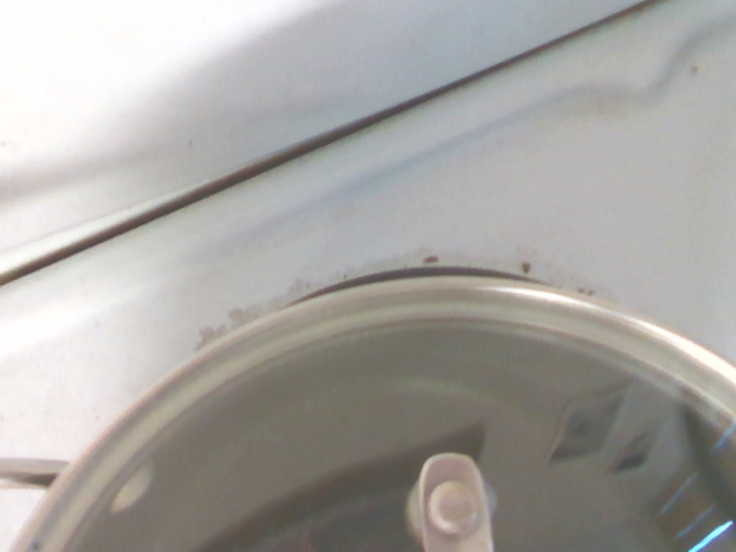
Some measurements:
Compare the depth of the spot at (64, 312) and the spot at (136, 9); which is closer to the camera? the spot at (136, 9)
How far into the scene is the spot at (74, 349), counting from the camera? 26.8 cm
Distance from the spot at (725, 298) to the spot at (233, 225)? 14.7 cm
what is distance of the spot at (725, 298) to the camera 30.4 cm
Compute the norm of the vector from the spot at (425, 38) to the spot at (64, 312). 12.4 cm
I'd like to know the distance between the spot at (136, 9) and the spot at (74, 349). 9.9 cm
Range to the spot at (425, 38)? 27.5 cm
